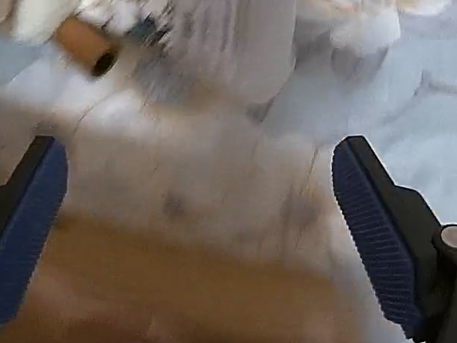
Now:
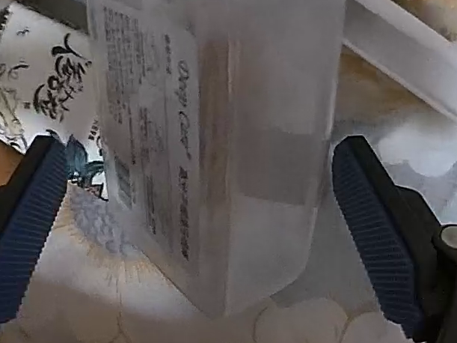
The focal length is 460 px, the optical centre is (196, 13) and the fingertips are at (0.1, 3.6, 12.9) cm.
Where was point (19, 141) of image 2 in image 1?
[110, 21]
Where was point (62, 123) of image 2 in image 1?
[143, 8]
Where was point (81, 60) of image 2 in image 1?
out of view
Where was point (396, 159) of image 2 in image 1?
[341, 43]
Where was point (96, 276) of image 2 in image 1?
[144, 126]
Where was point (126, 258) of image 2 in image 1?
[168, 110]
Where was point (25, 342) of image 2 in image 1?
[75, 194]
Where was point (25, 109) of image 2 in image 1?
[119, 1]
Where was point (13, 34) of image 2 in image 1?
out of view
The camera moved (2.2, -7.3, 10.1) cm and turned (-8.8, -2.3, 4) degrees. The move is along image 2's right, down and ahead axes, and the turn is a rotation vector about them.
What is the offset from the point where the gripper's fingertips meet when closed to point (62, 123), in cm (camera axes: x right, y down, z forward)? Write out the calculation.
In image 1: (143, 8)
Lens distortion: small
Without the rotation = (143, 8) rotated by (8.8, 2.3, -4) degrees = (158, -60)
Disparity in y = -60 - 123 = -183 px
Pixels from centre = -60 - 13 = -73 px
Depth = (focal length · move down - pixels from centre · move ahead) / disparity = (460 · (-7.3) - (-73) · 10.1) / (-183) = (-3358 - (-737.3)) / (-183) = -2620.7 / (-183) = 14.3 cm
Right of the camera ≈ -4.4 cm
Down from the camera ≈ 3.6 cm
From the fingertips = (right, down, depth) - fingertips = (-4.4, 3.6, 14.3) - (0.1, 3.6, 12.9) = (-4.5, 0.0, 1.4) cm
If I closed now, would that point be between the fingertips? maybe
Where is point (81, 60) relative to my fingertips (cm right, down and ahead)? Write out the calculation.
In image 1: out of view, so can't triangulate
Depth ≈ 13.8 cm
Right of the camera = (x - centre x) · depth / focal length = (81 - 196) · 13.8 / 460 = -3.5 cm
Down from the camera = (y - centre y) · depth / focal length = (60 - 13) · 13.8 / 460 = 1.4 cm
From the fingertips = (right, down, depth) - fingertips = (-3.5, 1.4, 13.8) - (0.1, 3.6, 12.9) = (-3.6, -2.2, 0.9) cm
If I closed now, would that point be between the fingertips? no
